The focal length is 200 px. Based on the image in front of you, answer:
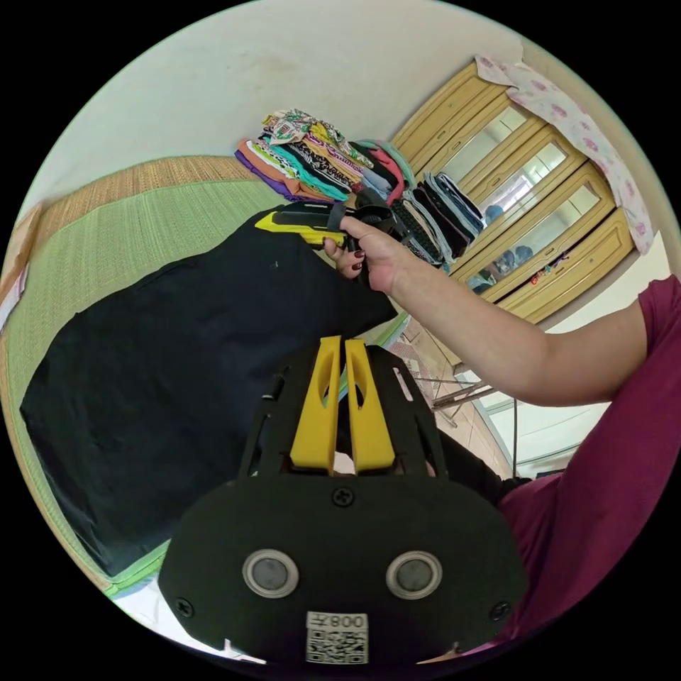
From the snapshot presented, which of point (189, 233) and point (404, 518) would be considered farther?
point (189, 233)

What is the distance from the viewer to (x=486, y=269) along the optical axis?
5.809ft

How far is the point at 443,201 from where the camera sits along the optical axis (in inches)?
43.20

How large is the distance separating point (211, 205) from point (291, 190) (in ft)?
1.358

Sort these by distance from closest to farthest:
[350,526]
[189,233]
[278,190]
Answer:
[350,526], [189,233], [278,190]

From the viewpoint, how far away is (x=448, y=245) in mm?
1206

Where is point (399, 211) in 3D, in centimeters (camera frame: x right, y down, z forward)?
(41.4, -101.3, 125.7)

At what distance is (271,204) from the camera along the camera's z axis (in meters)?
0.703

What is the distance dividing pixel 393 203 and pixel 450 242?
52.7 cm

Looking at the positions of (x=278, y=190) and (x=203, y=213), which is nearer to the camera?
(x=203, y=213)

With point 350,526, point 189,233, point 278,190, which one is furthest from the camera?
point 278,190

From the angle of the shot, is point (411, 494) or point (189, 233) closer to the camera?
point (411, 494)

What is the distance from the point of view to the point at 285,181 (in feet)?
2.399

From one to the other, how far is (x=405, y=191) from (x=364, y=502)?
5.658 feet

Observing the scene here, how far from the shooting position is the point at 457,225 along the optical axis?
111.7 cm

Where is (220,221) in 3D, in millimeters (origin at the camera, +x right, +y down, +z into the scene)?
(-407, -410, 503)

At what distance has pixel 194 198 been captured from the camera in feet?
1.568

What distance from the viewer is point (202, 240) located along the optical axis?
43.8 centimetres

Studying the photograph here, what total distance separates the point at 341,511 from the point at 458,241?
161.5 cm

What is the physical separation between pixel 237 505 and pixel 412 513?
0.050 metres

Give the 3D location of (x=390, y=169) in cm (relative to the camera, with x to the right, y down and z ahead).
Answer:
(35.2, -134.3, 113.6)

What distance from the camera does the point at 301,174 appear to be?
0.698 m

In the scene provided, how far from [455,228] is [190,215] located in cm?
151.8
